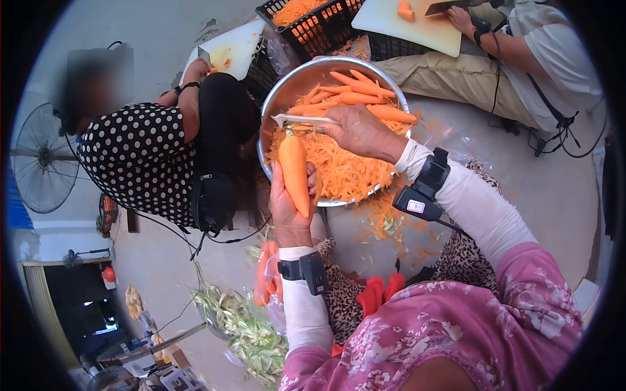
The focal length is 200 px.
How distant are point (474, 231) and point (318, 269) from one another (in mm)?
239

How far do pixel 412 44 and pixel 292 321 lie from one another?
2.911 feet

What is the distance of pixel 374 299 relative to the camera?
0.406m

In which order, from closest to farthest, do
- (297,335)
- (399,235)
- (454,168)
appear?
(454,168)
(297,335)
(399,235)

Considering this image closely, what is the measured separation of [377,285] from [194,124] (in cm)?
66.1

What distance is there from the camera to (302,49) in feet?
2.376

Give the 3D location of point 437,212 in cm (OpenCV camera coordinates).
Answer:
(17.1, 3.0, 23.8)

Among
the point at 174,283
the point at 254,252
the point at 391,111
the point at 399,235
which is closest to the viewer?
the point at 391,111

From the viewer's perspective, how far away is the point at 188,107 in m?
0.447

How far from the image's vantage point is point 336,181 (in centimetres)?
62.2

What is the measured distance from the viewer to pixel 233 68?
0.667 metres

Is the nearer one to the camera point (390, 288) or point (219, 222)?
point (390, 288)

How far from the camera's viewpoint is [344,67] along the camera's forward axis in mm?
651

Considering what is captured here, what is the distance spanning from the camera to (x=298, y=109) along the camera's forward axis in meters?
0.745

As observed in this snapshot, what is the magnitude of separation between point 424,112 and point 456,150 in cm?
20.4

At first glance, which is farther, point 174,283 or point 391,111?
point 174,283

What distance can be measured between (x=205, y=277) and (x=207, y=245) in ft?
0.865

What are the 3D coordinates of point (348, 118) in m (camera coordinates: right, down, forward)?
(0.048, -0.100, 0.266)

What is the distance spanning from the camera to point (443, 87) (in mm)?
513

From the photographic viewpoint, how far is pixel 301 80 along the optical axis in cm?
75.8

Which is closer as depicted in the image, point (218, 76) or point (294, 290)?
point (294, 290)

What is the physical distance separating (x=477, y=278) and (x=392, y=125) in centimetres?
49.3

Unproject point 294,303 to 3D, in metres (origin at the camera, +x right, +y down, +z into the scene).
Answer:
(-0.034, 0.196, 0.307)
